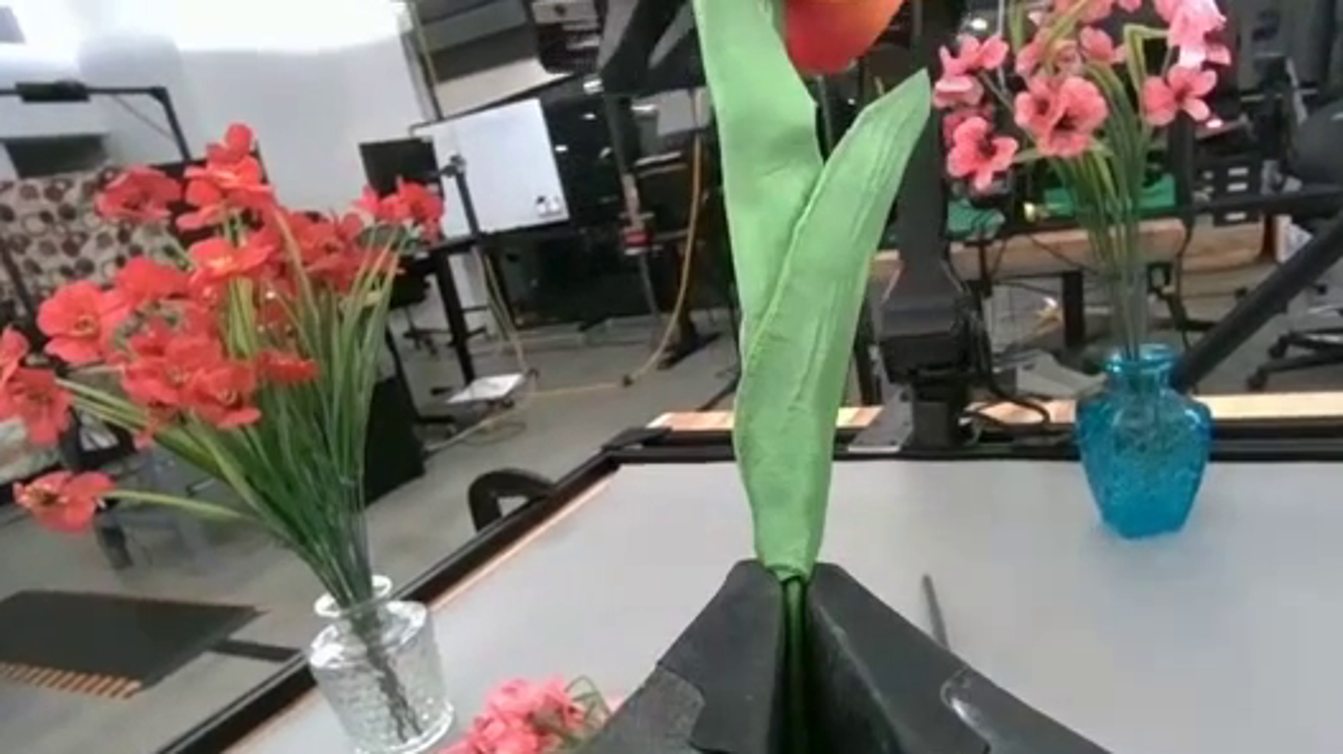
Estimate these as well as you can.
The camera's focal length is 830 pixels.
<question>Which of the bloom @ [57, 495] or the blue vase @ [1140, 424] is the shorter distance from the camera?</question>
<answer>the bloom</answer>
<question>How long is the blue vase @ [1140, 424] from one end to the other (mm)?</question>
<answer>128 mm</answer>
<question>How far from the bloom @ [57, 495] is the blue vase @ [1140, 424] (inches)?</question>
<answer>23 in</answer>
